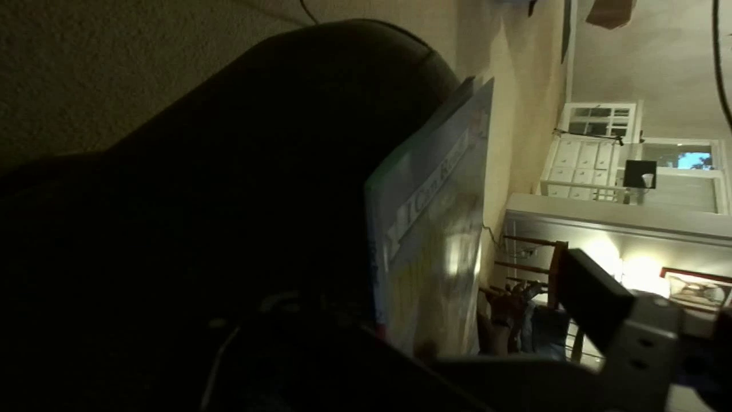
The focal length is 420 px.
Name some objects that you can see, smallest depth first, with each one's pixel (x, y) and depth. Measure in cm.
framed picture: [699, 291]; 310.5 cm
white drawer dresser: [581, 160]; 466.8 cm

